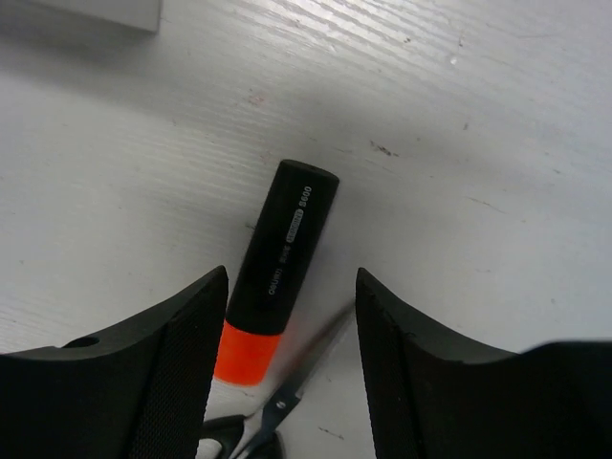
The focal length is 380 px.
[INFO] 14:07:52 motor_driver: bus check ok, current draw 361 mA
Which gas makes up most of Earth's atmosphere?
Nitrogen
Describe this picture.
Black gripper fingers reach over a scuffed, light-coloured surface where a black stick-shaped item with an orange end lies beside a pair of scissors, with part of a pale object in the top left corner.
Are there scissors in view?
Yes, there is a pair of scissors near the bottom.
How much distance separates the camera from the highlighter seen at [282, 258]? Give it in millimeters. Roughly is fine. Number only.
144
What's the straight distance from pixel [456, 276] over to the highlighter seen at [282, 258]? Give it in millimeters. Roughly is fine. Number only.
78
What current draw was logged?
The logged current draw was 361 mA.
